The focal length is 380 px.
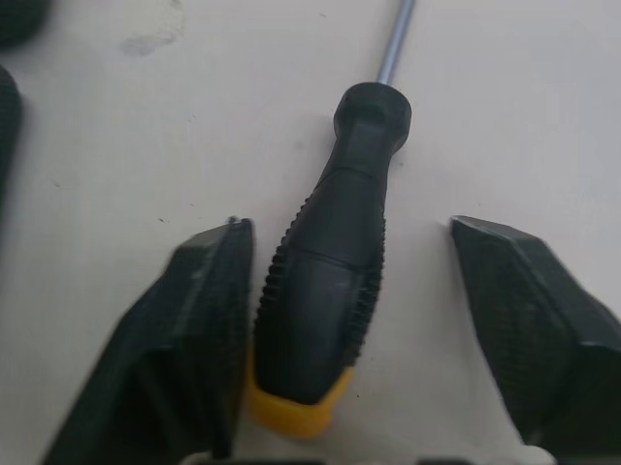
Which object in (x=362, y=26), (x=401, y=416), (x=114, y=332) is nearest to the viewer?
(x=114, y=332)

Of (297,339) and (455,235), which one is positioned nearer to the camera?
(297,339)

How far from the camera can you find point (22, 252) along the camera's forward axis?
0.10m

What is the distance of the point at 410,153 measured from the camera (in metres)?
0.11

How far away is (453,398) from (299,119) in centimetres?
8.5

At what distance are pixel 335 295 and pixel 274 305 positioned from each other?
0.041ft

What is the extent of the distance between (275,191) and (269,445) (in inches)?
2.47

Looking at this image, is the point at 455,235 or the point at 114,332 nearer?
the point at 114,332

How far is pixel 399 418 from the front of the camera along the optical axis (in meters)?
0.08

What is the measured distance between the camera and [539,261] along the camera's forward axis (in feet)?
0.22

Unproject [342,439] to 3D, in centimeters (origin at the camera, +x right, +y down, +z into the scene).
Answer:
(0.7, 4.5, 8.3)

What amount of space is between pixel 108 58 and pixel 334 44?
7.4 centimetres

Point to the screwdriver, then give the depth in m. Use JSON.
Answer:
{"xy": [325, 291], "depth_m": 0.075}

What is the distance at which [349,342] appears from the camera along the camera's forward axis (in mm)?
75

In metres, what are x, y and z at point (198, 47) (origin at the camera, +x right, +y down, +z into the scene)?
(-0.037, -0.061, 0.126)

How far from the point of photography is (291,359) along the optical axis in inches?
2.85

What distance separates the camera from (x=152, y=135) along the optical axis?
0.11 meters

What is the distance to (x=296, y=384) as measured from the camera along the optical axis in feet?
0.23
